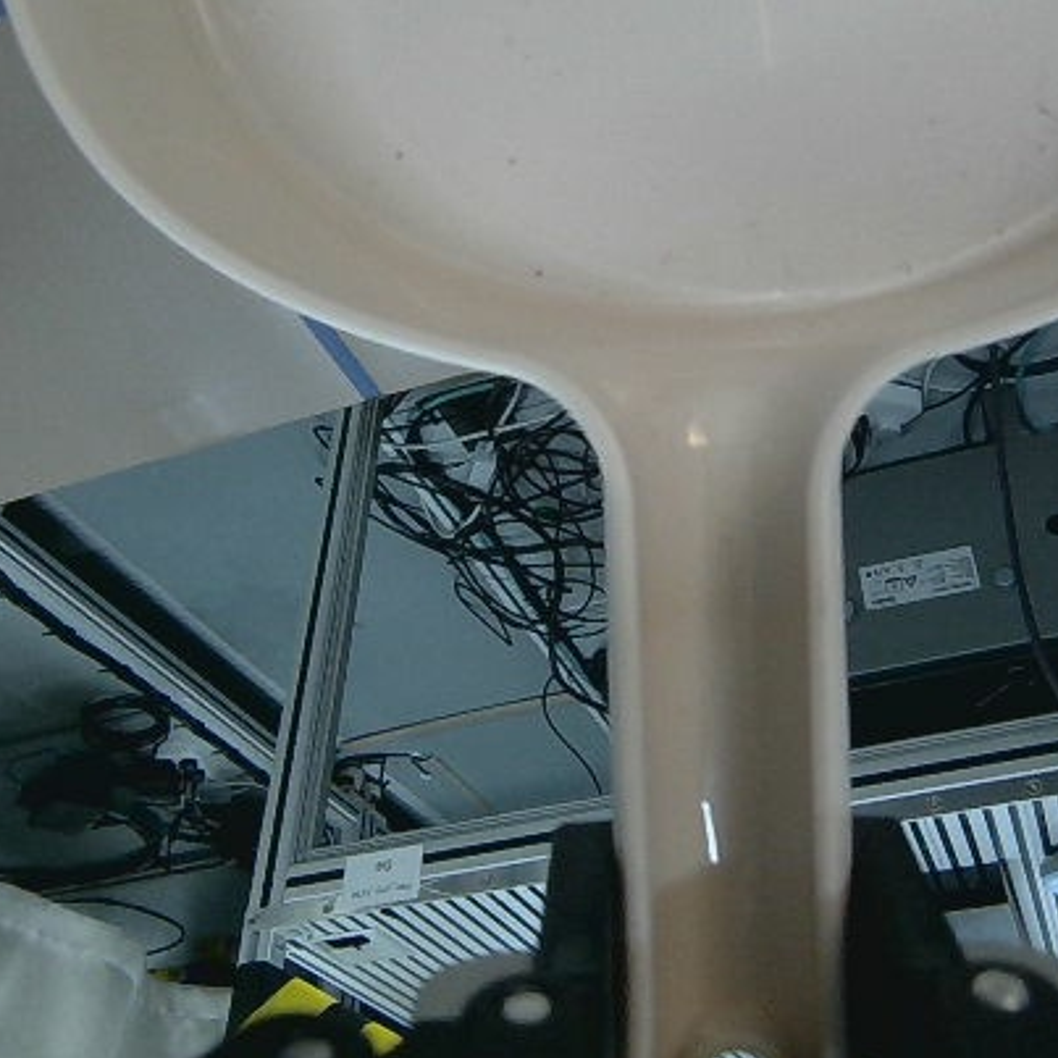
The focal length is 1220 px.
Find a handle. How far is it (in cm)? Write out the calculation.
Location: (720, 460)
Edges: (615, 724), (846, 720)
Apparent size = sqrt((846 - 615)^2 + (724 - 720)^2) = 231 px
Physical size ≈ 3.0 cm
Distance from the camera = focal length * physical size / apparent size = 1220 * 3.0 / 231 = 15.8 cm
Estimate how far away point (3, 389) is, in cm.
59.4
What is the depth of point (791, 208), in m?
0.224
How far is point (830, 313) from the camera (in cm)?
20.6
